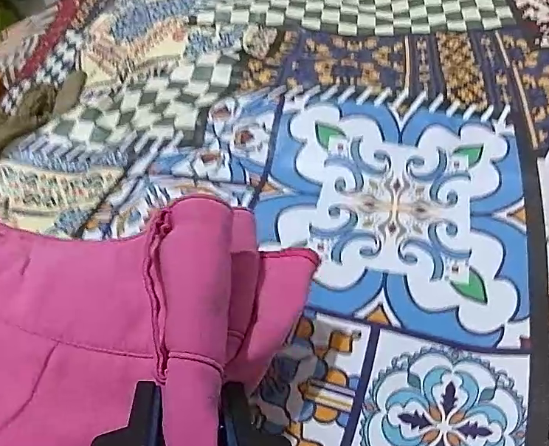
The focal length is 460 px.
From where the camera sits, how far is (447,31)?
0.314 m

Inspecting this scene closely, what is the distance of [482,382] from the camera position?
5.87 inches

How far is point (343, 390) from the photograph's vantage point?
0.498 ft

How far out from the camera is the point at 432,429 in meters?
0.141

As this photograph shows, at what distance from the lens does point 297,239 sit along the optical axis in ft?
0.680

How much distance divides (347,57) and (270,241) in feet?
0.580

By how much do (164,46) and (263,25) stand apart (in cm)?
8.3

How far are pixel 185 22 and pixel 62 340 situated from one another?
310mm

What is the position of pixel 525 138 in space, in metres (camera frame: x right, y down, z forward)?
(0.134, -0.048, 0.213)

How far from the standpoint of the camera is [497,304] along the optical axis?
0.169 meters

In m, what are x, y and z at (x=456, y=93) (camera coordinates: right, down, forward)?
(0.108, -0.077, 0.246)

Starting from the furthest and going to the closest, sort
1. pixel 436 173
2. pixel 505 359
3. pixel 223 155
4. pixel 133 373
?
pixel 223 155 > pixel 436 173 > pixel 505 359 > pixel 133 373

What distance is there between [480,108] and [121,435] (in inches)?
9.49

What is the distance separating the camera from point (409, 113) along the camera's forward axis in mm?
240

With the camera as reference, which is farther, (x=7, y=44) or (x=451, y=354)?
(x=7, y=44)

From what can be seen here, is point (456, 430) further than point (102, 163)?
No

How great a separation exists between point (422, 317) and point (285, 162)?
0.357ft

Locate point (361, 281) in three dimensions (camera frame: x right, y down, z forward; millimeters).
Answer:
(37, 24, 188)

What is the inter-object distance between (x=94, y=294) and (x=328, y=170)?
135mm

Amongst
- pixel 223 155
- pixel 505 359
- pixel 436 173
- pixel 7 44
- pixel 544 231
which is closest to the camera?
pixel 505 359

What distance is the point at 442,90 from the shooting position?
249 millimetres

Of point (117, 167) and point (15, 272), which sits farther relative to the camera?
point (117, 167)

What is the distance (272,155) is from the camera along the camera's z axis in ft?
0.795
